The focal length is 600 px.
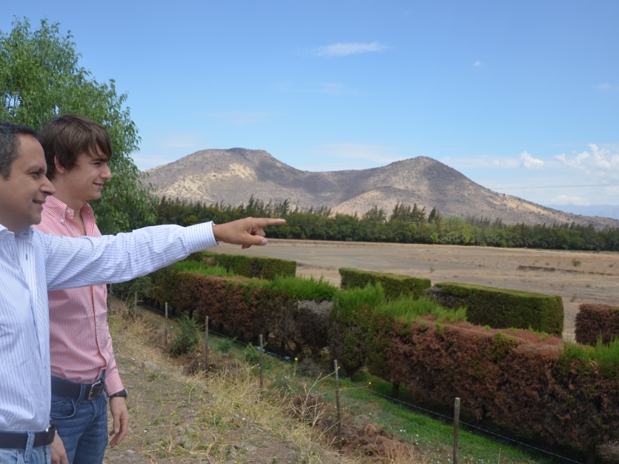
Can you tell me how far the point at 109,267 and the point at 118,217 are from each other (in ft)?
43.3

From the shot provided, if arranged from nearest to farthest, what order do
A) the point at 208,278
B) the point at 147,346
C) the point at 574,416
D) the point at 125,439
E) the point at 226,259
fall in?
the point at 125,439 → the point at 574,416 → the point at 147,346 → the point at 208,278 → the point at 226,259

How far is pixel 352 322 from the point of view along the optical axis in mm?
10606

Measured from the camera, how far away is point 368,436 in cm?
679

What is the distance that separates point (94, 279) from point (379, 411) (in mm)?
7731

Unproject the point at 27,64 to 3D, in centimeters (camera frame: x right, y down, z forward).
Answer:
(-581, -345, 1241)

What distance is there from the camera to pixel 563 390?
22.8 ft

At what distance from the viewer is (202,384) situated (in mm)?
7553

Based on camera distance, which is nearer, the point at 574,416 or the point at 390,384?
the point at 574,416

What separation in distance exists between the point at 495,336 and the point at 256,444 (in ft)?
13.1

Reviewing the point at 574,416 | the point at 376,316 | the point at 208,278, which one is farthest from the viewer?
the point at 208,278

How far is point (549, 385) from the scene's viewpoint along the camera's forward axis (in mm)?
7037

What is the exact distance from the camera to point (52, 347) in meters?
2.07

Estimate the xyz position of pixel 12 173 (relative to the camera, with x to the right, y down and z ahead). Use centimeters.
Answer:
(-77, -15, 156)

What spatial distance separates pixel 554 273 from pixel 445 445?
29301 millimetres

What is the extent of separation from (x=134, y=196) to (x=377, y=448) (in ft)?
34.6

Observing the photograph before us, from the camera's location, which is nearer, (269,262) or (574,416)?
(574,416)

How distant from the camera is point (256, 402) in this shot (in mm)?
6717

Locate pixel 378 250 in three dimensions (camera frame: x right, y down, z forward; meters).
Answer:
(6.04, 1.67, 51.89)

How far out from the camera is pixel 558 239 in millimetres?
67241

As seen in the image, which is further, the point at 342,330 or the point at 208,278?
the point at 208,278

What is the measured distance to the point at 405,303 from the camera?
9937 mm

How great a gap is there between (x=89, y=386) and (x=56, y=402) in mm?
121
